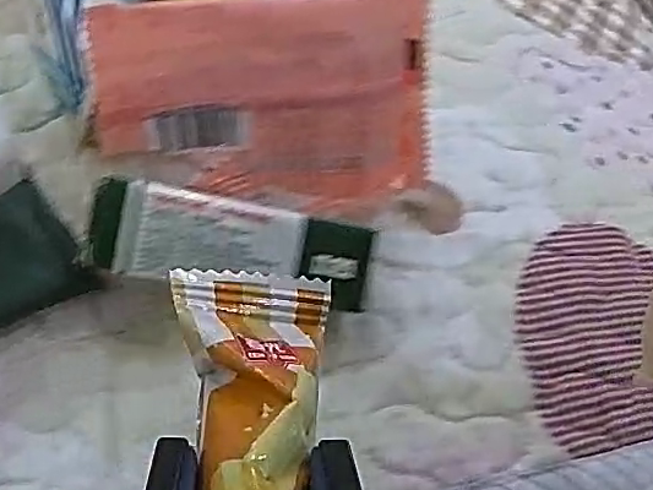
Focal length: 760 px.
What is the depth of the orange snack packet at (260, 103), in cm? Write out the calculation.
Real span ≈ 9.5 cm
Edge pixels: (94, 121), (423, 86)
Span in pixels = √((423 − 94)² + (121 − 86)²) = 331 px
Depth = focal length × real span / span in pixels = 760 × 9.5 / 331 = 21.8 cm
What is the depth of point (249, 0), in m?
0.189
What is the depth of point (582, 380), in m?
0.219
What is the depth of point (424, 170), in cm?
23.1
